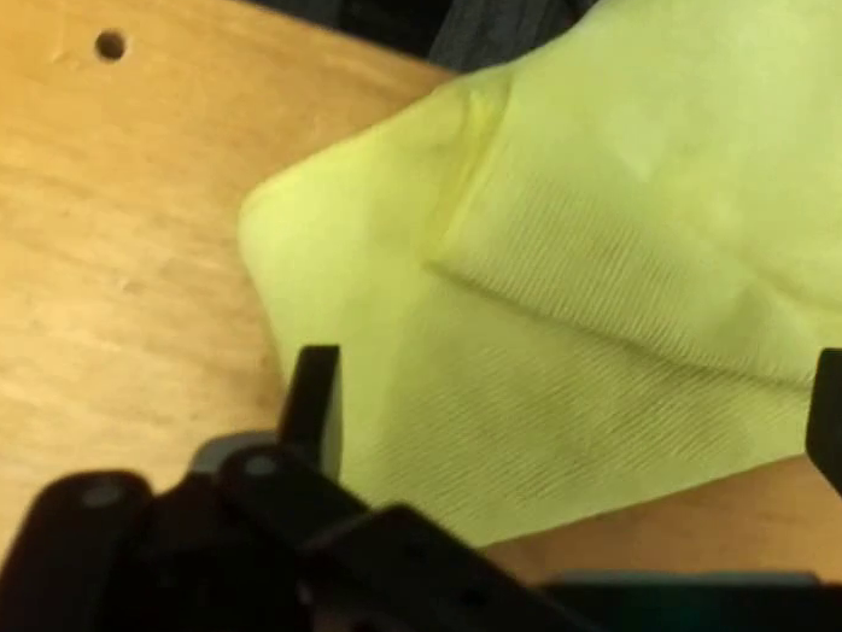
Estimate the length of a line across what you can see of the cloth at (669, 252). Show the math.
Real span ~ 12.9 cm
Edge pixels: (561, 36), (773, 459)
Span in the image = sqrt((773 - 561)**2 + (459 - 36)**2) = 473 px
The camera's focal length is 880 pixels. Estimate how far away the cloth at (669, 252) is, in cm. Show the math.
Depth = focal length * real span / span in the image = 880 * 12.9 / 473 = 24.0 cm
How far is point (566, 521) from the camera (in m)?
0.24
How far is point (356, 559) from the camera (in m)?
0.09
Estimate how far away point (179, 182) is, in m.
0.25
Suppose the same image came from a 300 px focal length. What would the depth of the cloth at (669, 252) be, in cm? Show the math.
Depth = focal length * real span / span in the image = 300 * 12.9 / 473 = 8.2 cm
